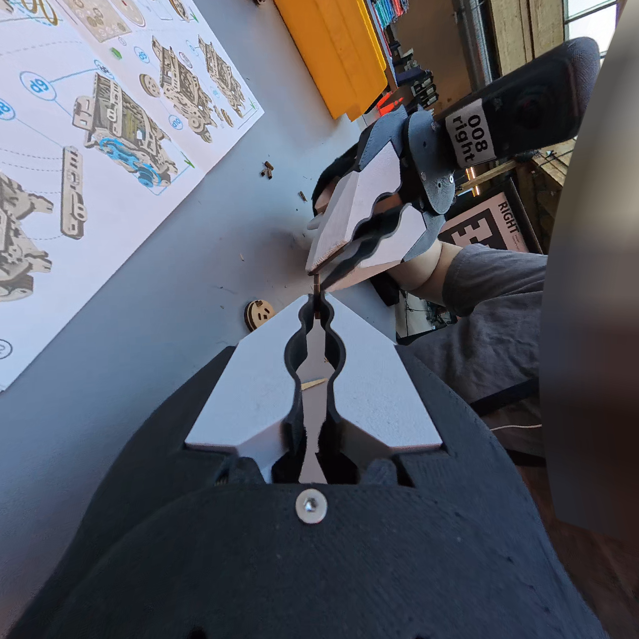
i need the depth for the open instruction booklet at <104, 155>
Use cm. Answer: 12.2
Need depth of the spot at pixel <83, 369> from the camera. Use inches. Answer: 3.9
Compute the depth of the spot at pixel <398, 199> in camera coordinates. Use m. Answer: 0.205
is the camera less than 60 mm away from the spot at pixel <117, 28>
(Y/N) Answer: N.
